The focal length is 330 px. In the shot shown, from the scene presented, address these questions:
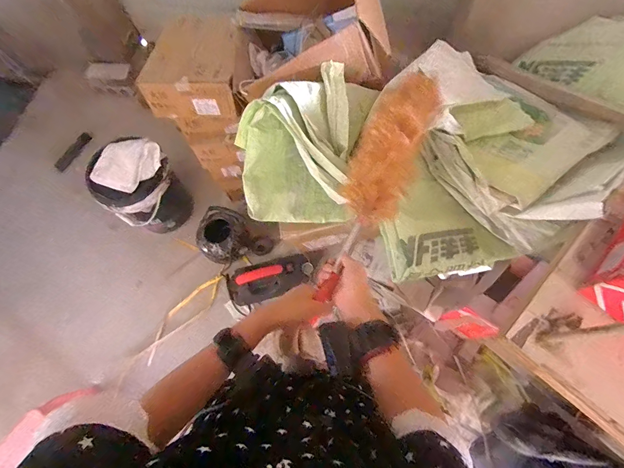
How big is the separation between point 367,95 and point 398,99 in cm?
14.1

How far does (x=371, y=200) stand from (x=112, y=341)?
152.1 centimetres

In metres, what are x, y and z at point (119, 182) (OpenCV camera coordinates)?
(-0.731, -0.195, 1.252)

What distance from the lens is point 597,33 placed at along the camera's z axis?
1.067 meters

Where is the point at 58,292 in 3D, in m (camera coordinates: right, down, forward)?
(-1.247, 0.288, 1.617)

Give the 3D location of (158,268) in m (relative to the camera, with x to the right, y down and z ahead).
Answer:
(-0.736, 0.167, 1.578)

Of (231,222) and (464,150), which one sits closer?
(464,150)

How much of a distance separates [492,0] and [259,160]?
1.052 meters

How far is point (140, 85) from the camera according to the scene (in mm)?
1071

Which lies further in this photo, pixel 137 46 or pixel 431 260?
pixel 137 46

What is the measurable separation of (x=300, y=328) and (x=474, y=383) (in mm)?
1080

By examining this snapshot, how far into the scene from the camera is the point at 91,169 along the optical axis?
49.64 inches

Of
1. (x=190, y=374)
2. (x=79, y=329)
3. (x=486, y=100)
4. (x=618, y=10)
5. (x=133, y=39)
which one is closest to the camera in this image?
(x=190, y=374)

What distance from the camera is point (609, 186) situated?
714 mm

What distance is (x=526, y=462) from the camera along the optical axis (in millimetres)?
1047

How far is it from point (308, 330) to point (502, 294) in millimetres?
827

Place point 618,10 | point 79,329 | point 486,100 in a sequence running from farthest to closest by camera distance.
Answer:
1. point 79,329
2. point 618,10
3. point 486,100

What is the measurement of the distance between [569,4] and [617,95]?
1.407 feet

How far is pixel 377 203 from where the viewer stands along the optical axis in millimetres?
611

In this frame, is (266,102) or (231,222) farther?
(231,222)

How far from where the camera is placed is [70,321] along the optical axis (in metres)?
1.580

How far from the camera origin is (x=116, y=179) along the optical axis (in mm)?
1252

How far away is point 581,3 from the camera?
1.202 meters
